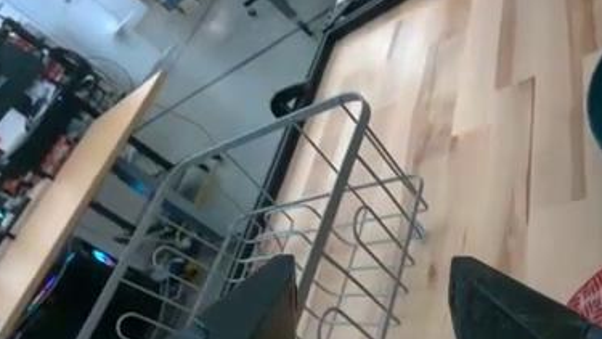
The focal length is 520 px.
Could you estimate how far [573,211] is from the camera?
1.218ft

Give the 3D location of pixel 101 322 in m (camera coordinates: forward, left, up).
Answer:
(2.392, 0.905, -0.697)

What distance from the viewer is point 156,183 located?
242.8 centimetres

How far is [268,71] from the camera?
3617 mm

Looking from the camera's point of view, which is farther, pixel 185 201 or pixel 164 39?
pixel 164 39

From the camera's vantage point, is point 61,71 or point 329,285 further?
point 61,71

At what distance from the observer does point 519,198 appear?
1.361ft

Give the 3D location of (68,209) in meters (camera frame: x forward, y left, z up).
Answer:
(1.901, 0.833, -0.145)

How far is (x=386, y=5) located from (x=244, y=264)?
1.483ft

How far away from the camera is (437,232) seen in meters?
0.46

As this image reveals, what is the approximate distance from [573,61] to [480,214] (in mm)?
168

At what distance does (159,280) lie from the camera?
2.71 metres

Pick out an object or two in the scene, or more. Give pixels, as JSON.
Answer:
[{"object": "rack", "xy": [323, 262]}]

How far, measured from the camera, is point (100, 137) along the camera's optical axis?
2279mm

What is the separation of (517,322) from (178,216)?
249.8 centimetres

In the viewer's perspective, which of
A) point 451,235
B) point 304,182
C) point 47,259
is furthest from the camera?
point 47,259

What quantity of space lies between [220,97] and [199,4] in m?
2.15

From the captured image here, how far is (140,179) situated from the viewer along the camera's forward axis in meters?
2.35
